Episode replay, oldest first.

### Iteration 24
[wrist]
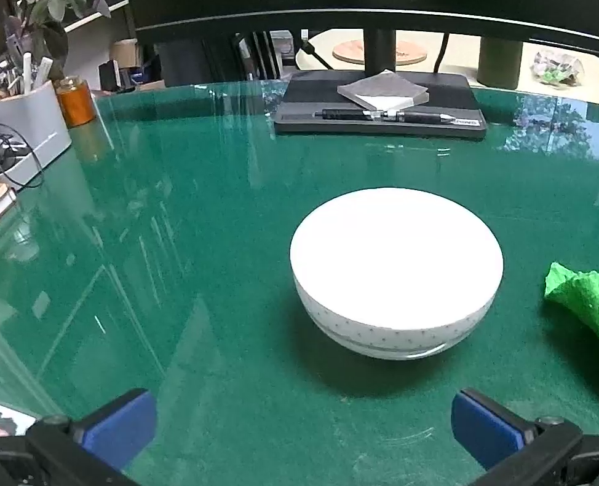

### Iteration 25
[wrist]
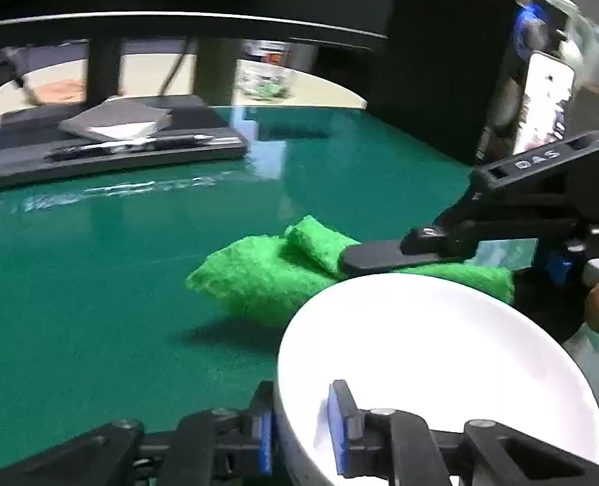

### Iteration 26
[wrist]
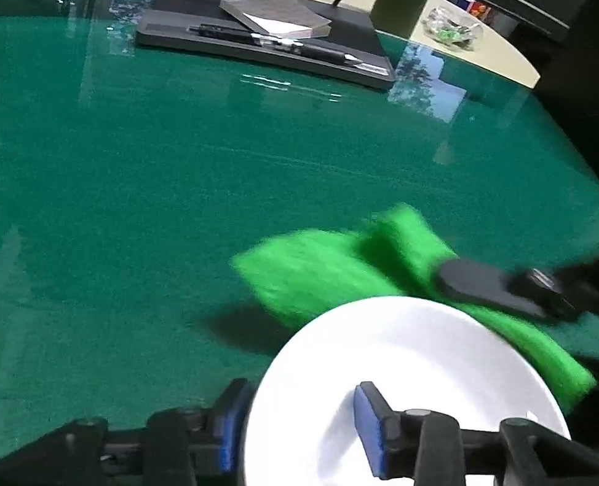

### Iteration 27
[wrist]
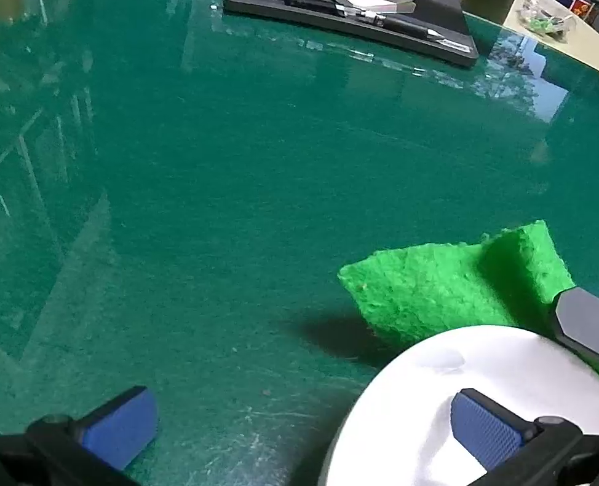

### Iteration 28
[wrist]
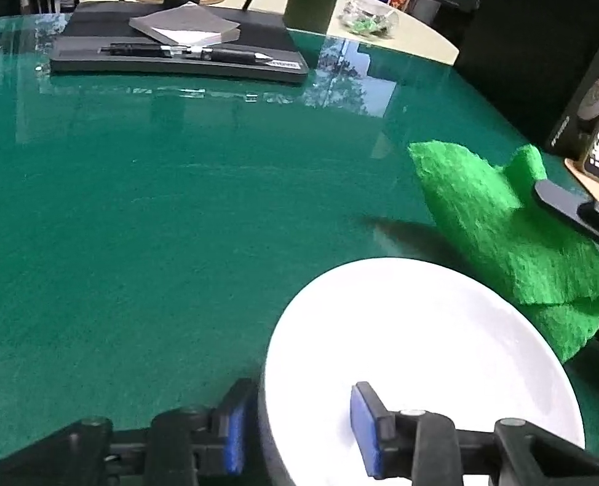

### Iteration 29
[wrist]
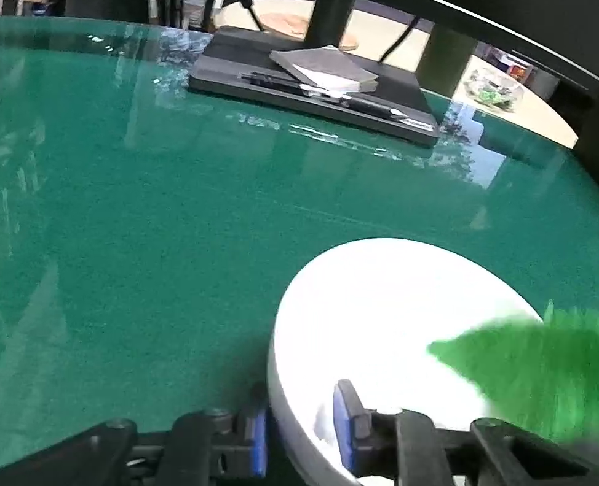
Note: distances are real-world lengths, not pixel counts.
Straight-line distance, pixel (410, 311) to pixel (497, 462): 9 centimeters.
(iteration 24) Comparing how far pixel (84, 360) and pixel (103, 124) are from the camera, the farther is pixel (103, 124).
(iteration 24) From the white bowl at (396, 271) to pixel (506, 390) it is 9 centimeters.
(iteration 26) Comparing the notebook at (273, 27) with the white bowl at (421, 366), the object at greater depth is the notebook.
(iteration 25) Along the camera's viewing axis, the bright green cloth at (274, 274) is 18 centimeters out.
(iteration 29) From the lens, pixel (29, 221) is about 21 centimeters away.
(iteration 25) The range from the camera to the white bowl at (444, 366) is 16 centimeters.
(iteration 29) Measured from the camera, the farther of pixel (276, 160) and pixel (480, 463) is pixel (276, 160).
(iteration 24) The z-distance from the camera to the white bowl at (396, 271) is 21 centimeters.
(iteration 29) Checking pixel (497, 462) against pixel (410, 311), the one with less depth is pixel (497, 462).
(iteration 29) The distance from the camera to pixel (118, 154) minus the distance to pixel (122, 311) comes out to 8 centimeters.
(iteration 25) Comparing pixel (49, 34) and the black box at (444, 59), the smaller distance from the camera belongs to pixel (49, 34).
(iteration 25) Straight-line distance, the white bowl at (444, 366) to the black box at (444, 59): 44 centimeters.
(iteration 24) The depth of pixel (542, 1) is 35 centimeters.
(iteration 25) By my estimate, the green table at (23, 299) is 20 centimeters from the camera.
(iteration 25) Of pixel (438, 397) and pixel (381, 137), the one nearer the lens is pixel (438, 397).
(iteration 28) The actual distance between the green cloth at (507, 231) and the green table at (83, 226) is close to 22 centimeters.
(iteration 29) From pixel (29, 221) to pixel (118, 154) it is 8 centimeters.
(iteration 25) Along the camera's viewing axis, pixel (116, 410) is 16 centimeters out.
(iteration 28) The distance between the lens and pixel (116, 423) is 15 centimeters.
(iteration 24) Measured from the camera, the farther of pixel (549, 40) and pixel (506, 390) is pixel (549, 40).
